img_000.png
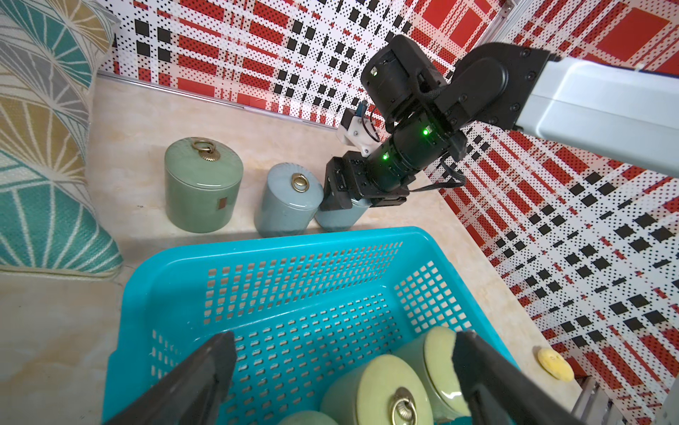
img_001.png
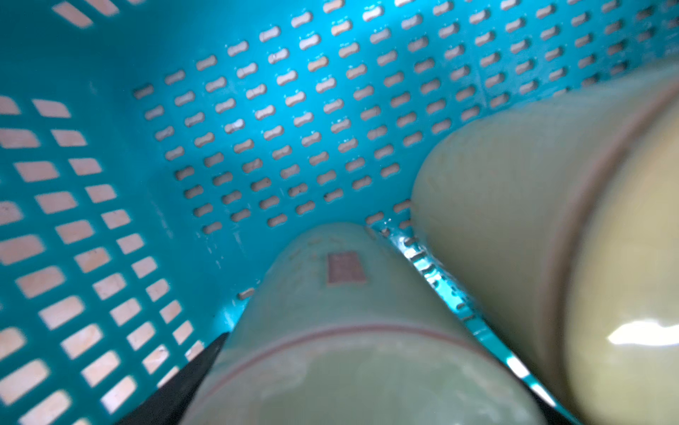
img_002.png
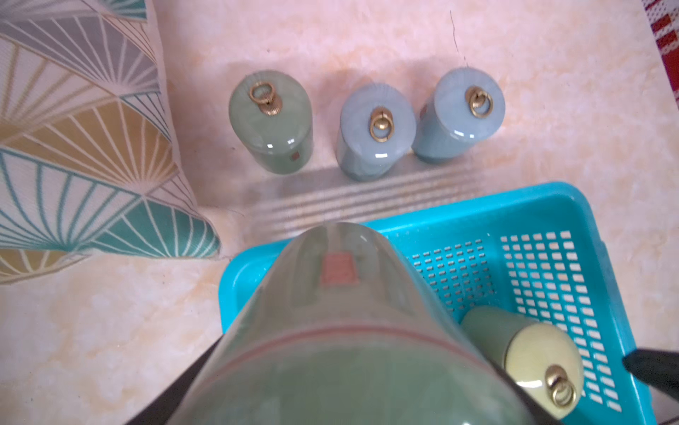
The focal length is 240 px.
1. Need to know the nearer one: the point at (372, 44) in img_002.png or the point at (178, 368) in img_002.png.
The point at (178, 368) in img_002.png
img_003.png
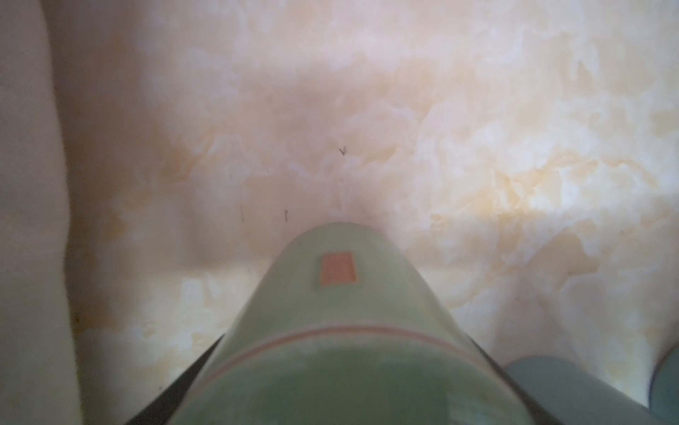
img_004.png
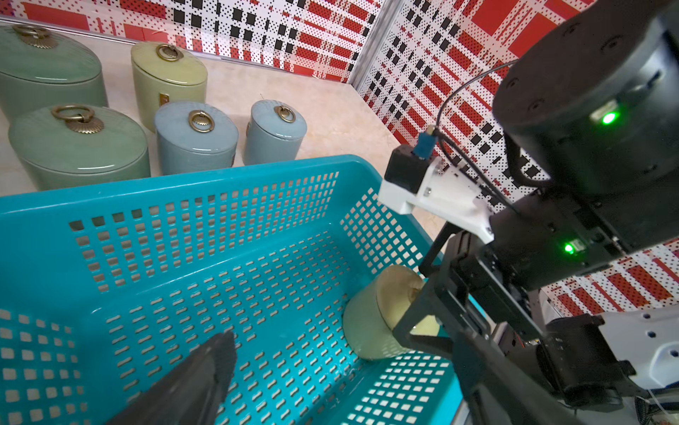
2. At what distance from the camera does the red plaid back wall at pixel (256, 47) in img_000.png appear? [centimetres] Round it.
~51 centimetres
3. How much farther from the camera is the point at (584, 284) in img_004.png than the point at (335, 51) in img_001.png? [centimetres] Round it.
42 centimetres
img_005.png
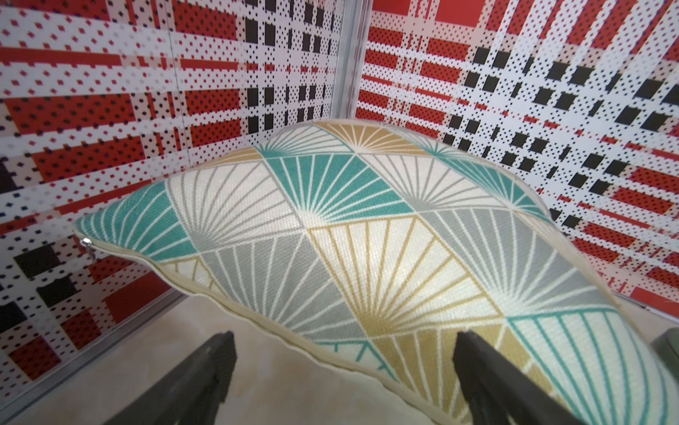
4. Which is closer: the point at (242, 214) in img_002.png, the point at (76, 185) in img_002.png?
The point at (76, 185) in img_002.png
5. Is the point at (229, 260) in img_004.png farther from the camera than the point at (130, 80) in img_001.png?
Yep
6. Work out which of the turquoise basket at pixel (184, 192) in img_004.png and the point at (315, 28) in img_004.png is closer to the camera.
The turquoise basket at pixel (184, 192) in img_004.png
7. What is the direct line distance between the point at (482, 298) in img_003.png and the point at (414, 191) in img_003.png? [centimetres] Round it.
~7 centimetres
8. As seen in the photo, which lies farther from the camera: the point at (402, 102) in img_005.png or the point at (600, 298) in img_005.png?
The point at (402, 102) in img_005.png
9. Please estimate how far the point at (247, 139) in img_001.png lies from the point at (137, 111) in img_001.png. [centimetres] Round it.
~5 centimetres
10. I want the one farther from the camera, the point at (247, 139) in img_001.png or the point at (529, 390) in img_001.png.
The point at (247, 139) in img_001.png
